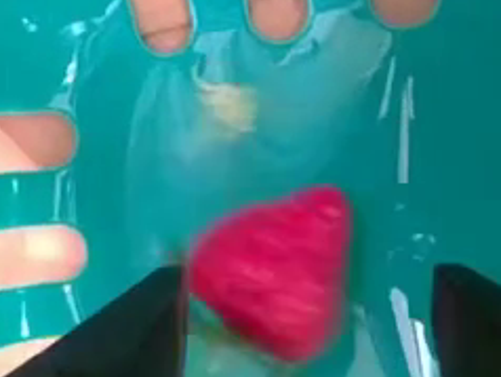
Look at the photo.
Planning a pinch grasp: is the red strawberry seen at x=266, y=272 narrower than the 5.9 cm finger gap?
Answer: Yes
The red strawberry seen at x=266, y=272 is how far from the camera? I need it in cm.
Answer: 13.4
